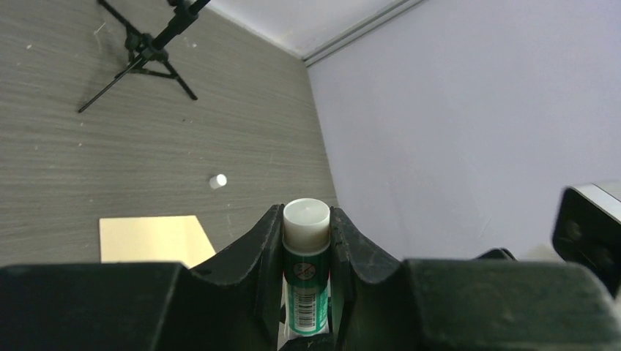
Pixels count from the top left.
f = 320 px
Looking through the camera, the small white cap at column 307, row 211 is about 5 inches away.
